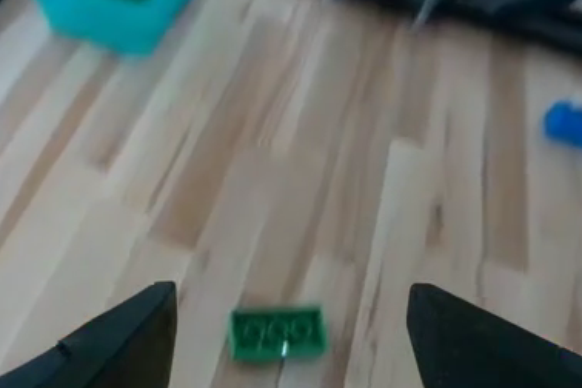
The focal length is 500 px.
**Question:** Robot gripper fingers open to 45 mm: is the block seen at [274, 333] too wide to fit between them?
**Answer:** no

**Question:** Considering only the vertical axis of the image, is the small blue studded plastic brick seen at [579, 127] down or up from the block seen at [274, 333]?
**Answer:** up

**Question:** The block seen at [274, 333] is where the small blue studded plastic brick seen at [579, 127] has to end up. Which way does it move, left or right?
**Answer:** left

